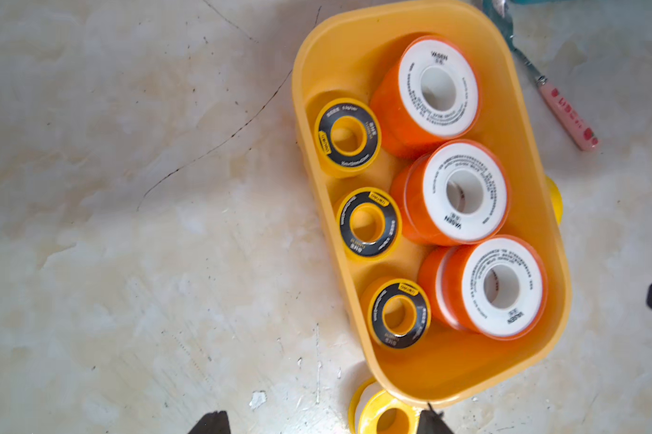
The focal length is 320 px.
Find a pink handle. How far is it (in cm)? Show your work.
Position in the image: (584, 138)
Endpoints: (542, 82), (593, 149)
Size in pixels = √((593 − 542)² + (149 − 82)²) = 84 px
Real size ≈ 7.7 cm
Distance = focal length × real size / size in pixels = 320 × 7.7 / 84 = 29.3 cm
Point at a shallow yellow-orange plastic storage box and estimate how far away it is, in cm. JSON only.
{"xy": [452, 364], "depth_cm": 23.4}
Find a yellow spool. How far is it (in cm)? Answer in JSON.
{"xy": [383, 417], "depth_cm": 24.8}
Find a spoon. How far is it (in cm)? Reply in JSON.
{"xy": [493, 6], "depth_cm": 28.2}
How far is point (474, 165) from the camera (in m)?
0.23
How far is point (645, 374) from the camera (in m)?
0.32
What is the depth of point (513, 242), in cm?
22.8
